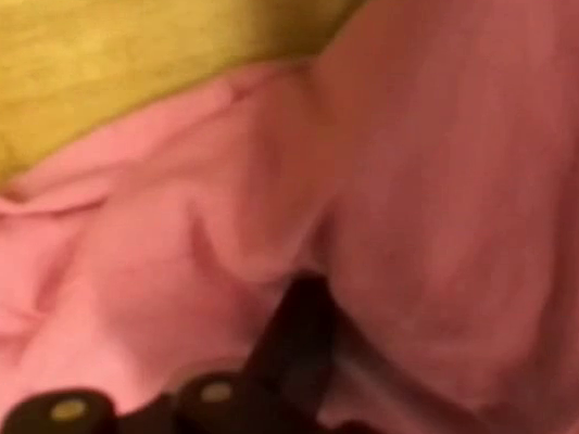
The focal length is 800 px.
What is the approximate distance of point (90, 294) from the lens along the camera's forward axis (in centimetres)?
15.5

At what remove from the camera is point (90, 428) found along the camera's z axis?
10.6 centimetres

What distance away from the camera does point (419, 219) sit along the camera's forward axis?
0.423 ft

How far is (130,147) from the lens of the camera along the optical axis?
6.17 inches

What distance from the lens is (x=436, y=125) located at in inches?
4.97

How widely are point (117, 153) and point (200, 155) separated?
1.7cm

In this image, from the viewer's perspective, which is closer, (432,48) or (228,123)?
(432,48)

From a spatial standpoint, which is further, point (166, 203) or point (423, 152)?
point (166, 203)

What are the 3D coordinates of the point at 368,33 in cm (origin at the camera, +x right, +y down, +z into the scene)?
(1.4, -3.2, 13.7)

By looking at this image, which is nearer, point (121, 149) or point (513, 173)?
point (513, 173)

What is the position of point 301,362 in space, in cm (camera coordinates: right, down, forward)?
(0.2, 2.3, 12.7)

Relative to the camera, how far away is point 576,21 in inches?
4.75

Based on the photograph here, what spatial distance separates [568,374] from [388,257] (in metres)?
0.035

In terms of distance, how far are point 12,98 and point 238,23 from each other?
45mm

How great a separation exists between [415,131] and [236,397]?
0.050 meters

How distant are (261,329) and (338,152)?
39 millimetres

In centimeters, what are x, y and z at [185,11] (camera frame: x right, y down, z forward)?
(-1.9, -3.8, 14.8)

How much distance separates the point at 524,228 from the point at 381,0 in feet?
0.154

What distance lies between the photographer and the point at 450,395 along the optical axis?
0.132 m

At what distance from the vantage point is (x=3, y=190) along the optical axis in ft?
0.535

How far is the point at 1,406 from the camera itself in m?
0.169
